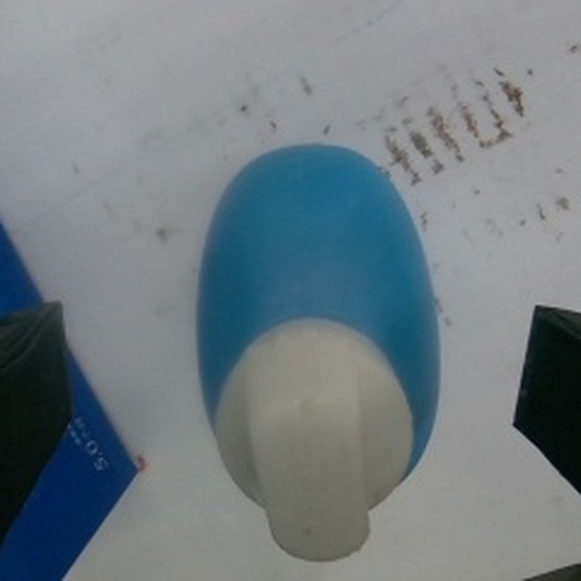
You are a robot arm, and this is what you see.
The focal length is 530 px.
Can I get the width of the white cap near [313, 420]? 3.1 cm.
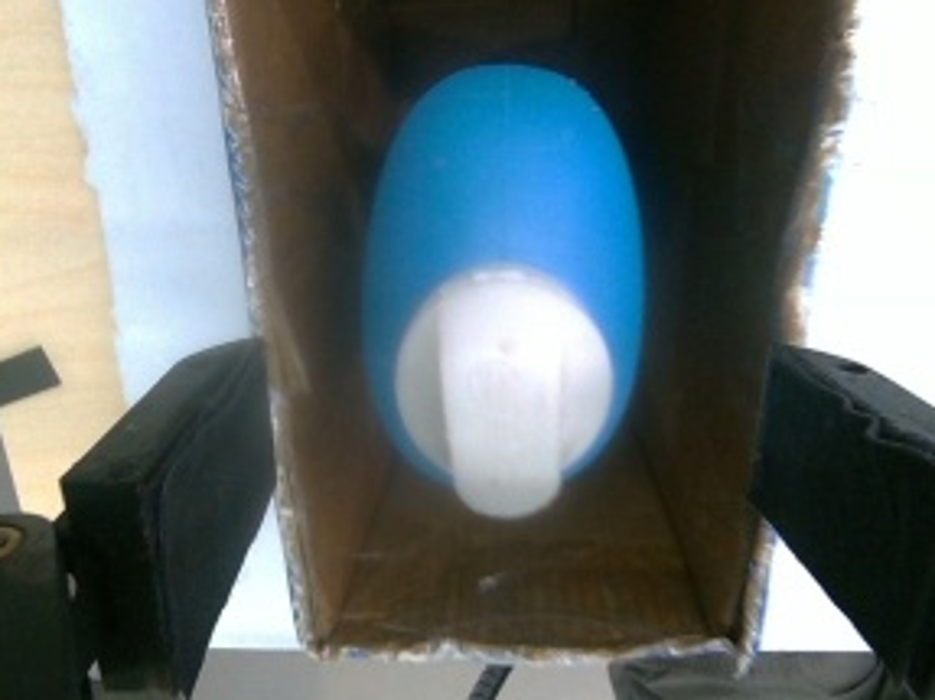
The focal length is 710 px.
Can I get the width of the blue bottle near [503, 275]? 5.1 cm.
